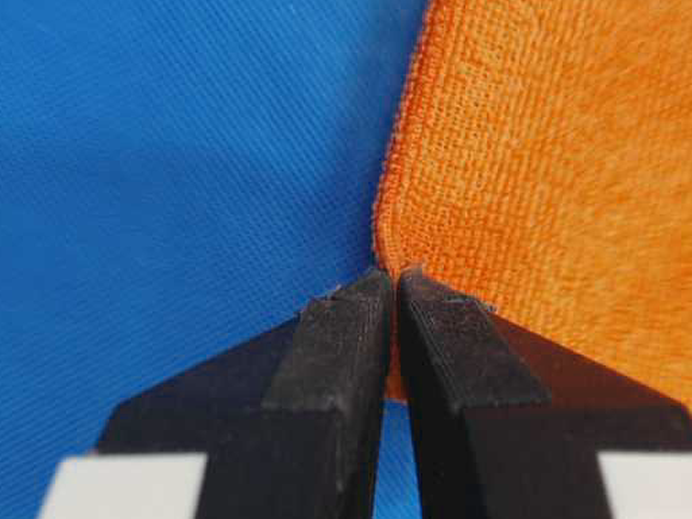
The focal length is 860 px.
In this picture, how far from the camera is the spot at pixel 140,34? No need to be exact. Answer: 0.17 metres
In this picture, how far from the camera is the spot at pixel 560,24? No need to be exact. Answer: 0.18 metres
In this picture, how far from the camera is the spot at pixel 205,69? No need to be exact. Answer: 0.17 metres
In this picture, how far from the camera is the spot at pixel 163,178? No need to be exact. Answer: 0.17 metres
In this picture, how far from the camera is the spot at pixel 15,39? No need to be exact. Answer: 0.17 metres
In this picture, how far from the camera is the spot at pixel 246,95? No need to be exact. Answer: 0.17 metres
